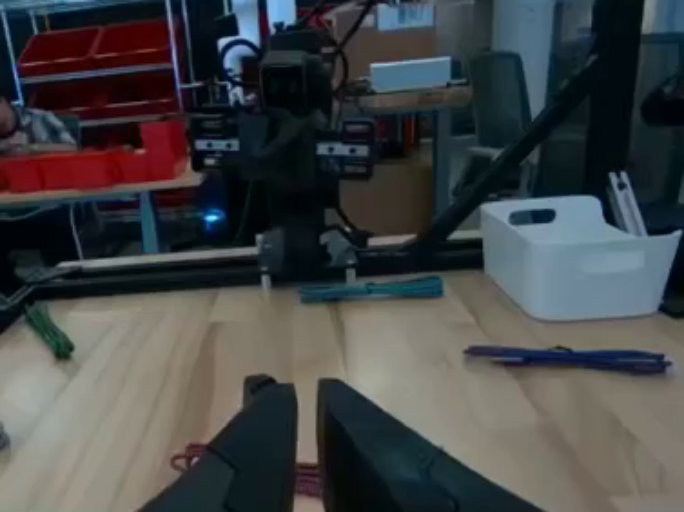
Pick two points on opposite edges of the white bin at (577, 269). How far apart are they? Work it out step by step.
Real size ≈ 20.0 cm
Edges: (484, 263), (674, 252)
Apparent size = sqrt((674 - 484)^2 + (263 - 252)^2) = 190 px
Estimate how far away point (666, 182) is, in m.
2.17
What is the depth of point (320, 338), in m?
0.60
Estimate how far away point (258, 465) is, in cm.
7.1
